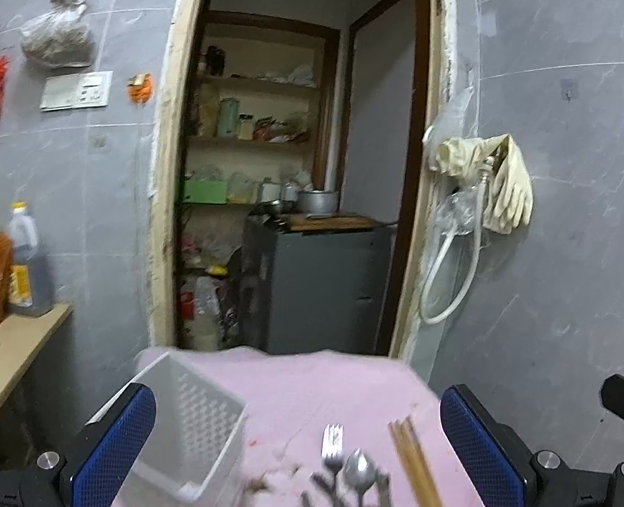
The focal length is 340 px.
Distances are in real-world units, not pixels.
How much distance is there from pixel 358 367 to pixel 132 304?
53.3 cm

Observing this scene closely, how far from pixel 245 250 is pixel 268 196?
1.704 feet

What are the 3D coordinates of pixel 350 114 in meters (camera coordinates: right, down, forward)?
(0.219, -0.789, 1.831)

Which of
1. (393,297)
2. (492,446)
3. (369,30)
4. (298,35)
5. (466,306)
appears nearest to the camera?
(492,446)

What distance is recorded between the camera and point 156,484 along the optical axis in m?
0.15

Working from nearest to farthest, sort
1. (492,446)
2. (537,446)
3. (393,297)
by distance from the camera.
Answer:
(492,446), (537,446), (393,297)

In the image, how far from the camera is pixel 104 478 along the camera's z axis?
0.199 ft

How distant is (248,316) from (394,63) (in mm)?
1336

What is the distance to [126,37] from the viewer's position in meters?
0.58

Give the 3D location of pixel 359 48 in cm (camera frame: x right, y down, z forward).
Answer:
(27.5, -117.6, 170.4)

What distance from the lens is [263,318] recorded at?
51.20 inches

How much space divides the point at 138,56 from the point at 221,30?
1.45 metres

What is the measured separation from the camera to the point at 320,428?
41.7 cm

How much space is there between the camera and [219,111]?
6.127ft

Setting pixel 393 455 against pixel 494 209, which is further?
pixel 494 209

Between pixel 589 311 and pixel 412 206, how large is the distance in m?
0.57

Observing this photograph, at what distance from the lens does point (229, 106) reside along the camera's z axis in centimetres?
185.5

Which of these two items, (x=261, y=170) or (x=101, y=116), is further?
(x=261, y=170)

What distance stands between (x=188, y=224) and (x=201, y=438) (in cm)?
183.2

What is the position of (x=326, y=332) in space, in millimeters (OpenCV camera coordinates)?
(56, 306, 1312)

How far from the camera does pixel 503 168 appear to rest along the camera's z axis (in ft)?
2.32

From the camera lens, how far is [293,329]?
1260mm
